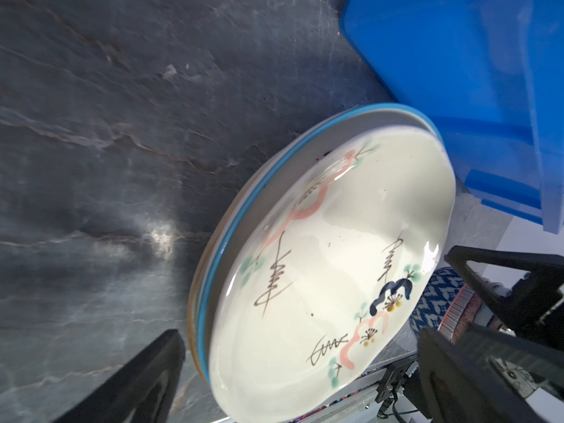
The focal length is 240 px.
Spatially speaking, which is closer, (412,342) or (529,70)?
(529,70)

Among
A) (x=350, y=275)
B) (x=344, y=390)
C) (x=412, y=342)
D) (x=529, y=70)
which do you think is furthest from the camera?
(x=412, y=342)

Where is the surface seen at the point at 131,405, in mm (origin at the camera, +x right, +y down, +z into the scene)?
(-43, 52, 72)

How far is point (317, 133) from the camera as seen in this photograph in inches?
3.92

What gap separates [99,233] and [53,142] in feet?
0.116

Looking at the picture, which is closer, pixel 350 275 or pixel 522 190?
pixel 350 275

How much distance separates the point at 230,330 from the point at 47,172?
3.53 inches

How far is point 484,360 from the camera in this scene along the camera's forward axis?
0.394 feet

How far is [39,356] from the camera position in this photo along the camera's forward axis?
0.357 feet

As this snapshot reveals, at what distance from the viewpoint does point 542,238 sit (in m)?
0.532

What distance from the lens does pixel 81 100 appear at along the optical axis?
87mm

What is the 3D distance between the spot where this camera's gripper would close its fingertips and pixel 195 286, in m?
0.047

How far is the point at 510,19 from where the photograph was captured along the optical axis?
7.4cm

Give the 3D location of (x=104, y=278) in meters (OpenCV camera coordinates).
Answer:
(-0.079, 0.028, 0.112)

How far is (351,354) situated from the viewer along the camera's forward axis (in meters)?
0.205

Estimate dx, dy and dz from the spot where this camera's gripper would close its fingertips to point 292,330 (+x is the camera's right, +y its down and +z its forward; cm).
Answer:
(0.3, 2.3, 6.2)

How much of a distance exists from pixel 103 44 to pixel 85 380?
14.1 cm

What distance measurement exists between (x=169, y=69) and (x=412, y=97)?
0.148 metres

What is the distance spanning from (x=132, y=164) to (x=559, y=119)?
18.0 cm

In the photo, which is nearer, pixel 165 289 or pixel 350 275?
pixel 165 289

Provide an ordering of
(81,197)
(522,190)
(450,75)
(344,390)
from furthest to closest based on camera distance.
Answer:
(344,390) > (522,190) > (450,75) > (81,197)

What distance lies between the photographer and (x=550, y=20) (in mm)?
60

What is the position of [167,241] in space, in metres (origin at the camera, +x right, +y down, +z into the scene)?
(-0.056, 0.014, 0.121)

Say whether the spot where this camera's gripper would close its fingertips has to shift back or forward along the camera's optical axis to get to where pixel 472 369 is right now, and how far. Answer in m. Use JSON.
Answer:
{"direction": "back", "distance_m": 0.026}

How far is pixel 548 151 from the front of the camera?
12.0 cm

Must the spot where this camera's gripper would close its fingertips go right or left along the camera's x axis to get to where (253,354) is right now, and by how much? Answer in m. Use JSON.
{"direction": "left", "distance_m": 0.020}

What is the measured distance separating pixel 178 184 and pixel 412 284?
209mm
